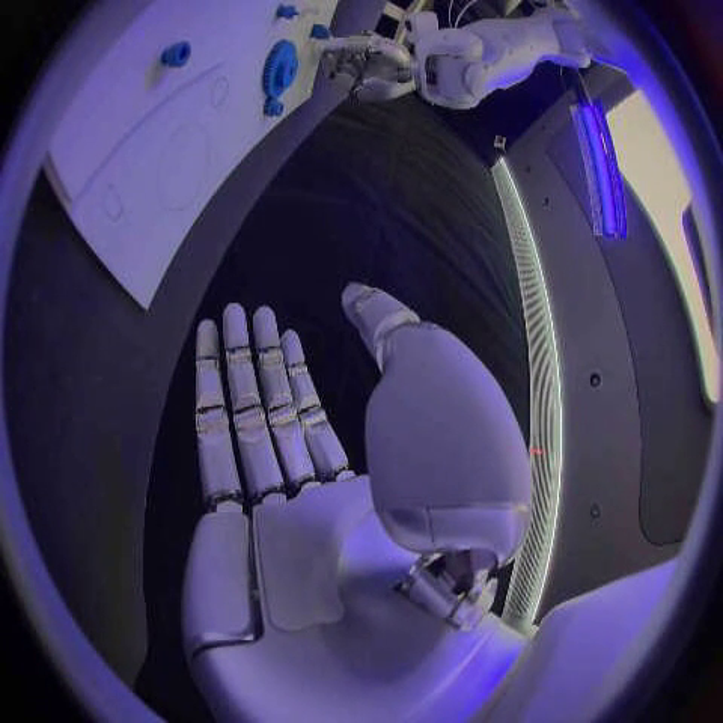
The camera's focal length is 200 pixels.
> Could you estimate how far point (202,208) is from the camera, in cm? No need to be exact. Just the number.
16
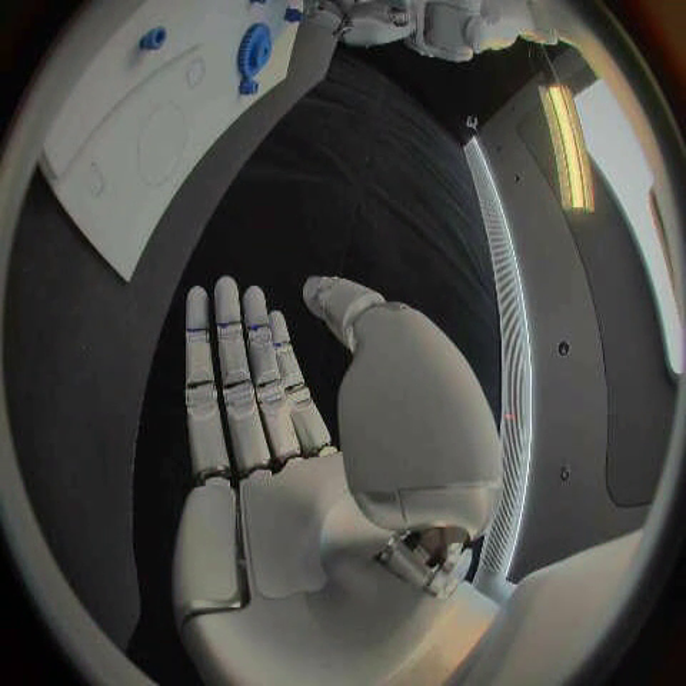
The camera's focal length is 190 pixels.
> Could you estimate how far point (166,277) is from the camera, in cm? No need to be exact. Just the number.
18
